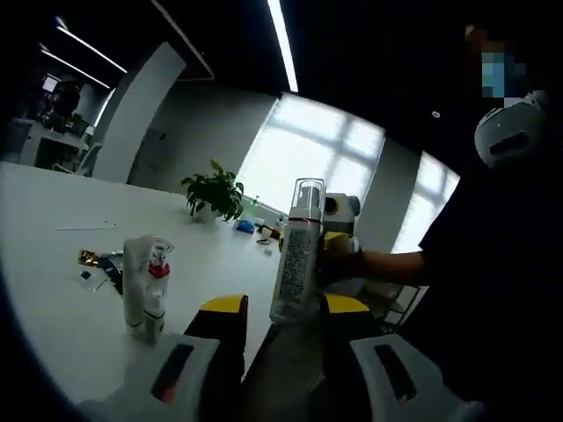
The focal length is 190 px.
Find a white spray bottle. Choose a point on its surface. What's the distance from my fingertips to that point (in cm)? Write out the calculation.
Where the fingertips would meet: pixel (281, 282), depth: about 12.4 cm
White spray bottle: pixel (296, 281), depth: about 12.6 cm
Ahead = object depth - fingertip depth = 12.6 - 12.4 = 0.2 cm
Right of the fingertips: about 1.0 cm
Down from the fingertips: about 0.0 cm
Distance = sqrt(ahead^2 + right^2 + down^2) = sqrt(0.2^2 + 1.0^2 + 0.0^2) = 1.0 cm
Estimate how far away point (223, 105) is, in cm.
269.6
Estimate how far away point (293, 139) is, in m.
2.559
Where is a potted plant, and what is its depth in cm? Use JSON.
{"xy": [214, 195], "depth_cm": 99.0}
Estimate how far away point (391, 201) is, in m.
2.272
